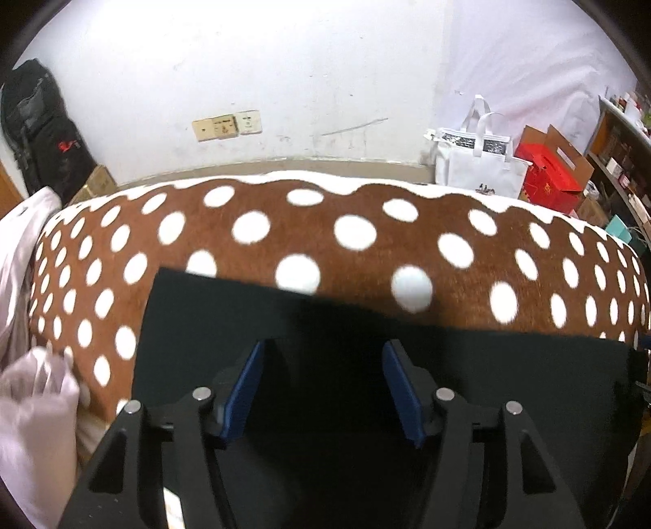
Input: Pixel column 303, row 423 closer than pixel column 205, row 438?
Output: nope
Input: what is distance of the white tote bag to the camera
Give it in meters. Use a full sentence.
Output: The white tote bag has a depth from the camera of 0.520 metres.
